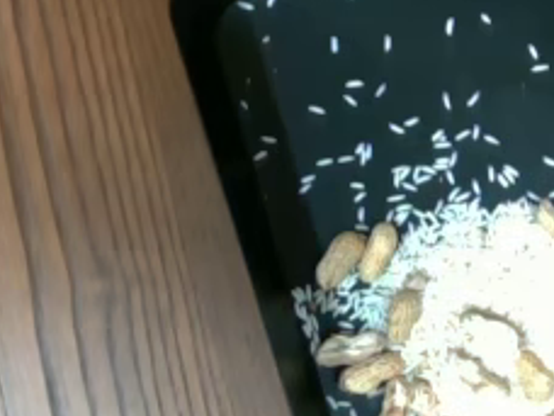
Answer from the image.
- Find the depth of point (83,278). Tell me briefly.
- 34.0 centimeters.
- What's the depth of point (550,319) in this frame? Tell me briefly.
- 30.6 centimeters or so.
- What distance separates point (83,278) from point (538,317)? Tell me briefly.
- The distance is about 18.9 centimeters.
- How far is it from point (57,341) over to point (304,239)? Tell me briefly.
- Estimated: 11.5 centimeters.
